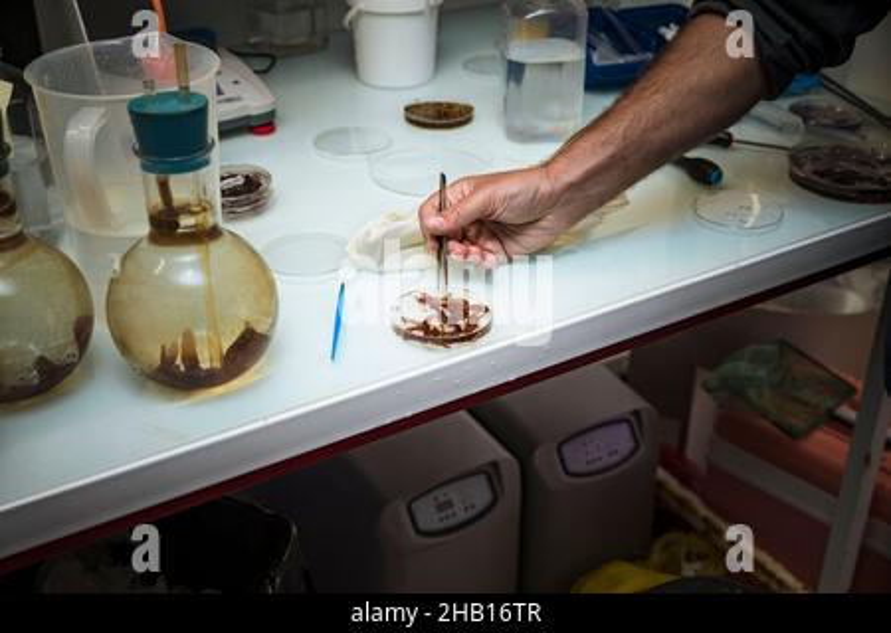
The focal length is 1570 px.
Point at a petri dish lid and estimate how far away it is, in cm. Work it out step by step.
Location: (422, 169)
Edges: (371, 173), (490, 163)
Size in the image = √((490 - 371)² + (173 - 163)²) = 119 px
True size ≈ 11.5 cm
Depth = focal length · true size / size in the image = 1570 · 11.5 / 119 = 151.7 cm
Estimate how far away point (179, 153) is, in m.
1.108
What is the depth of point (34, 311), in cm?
116.2
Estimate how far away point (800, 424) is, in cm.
190.3
